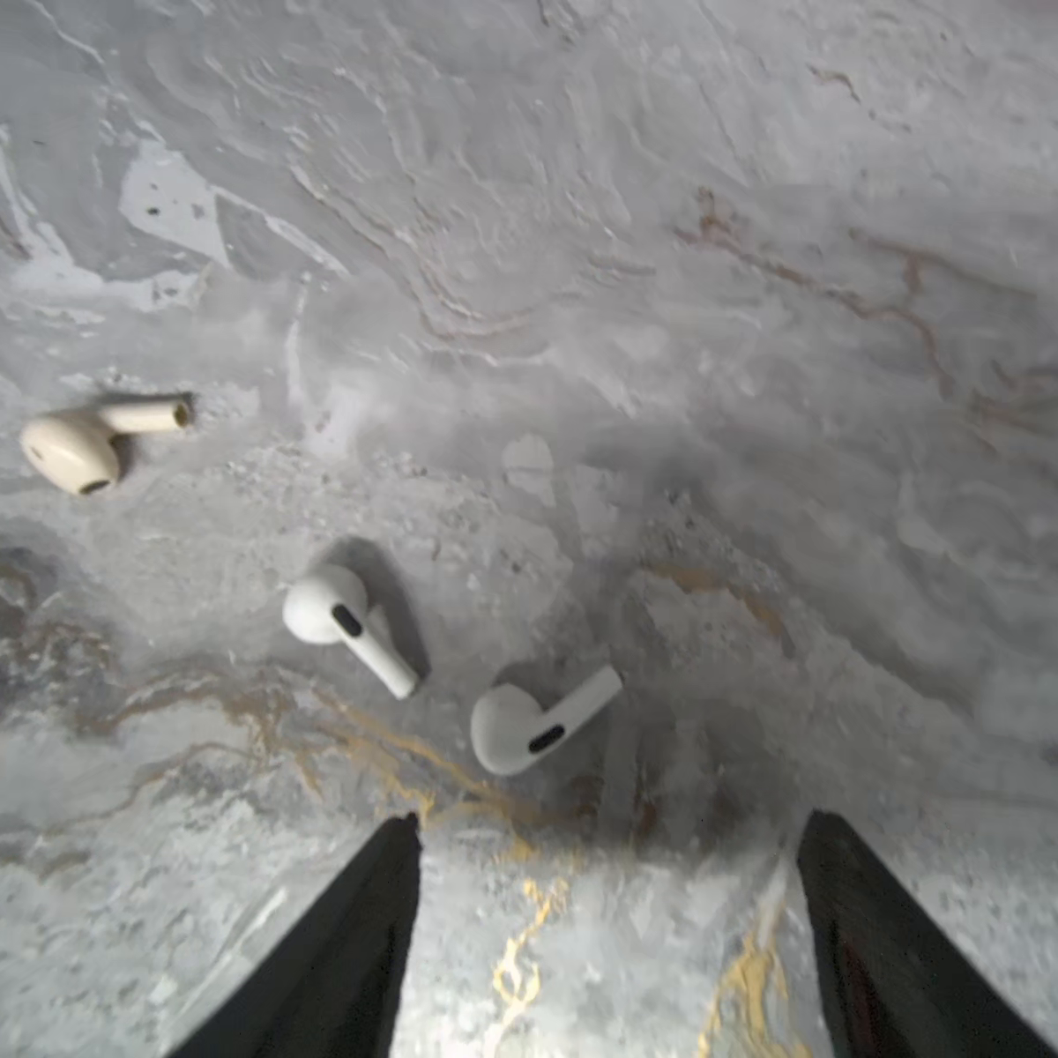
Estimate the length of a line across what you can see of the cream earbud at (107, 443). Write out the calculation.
Real size: about 1.8 cm
Edge pixels: (101, 405), (113, 482)
Apparent size = sqrt((113 - 101)^2 + (482 - 405)^2) = 78 px
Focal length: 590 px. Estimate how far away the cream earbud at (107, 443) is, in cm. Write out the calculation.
Depth = focal length * real size / apparent size = 590 * 1.8 / 78 = 13.6 cm
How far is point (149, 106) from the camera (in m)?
0.15
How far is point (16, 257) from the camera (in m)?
0.14
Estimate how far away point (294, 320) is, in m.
0.14
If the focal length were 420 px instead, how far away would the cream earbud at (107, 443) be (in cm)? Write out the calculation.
Depth = focal length * real size / apparent size = 420 * 1.8 / 78 = 9.7 cm
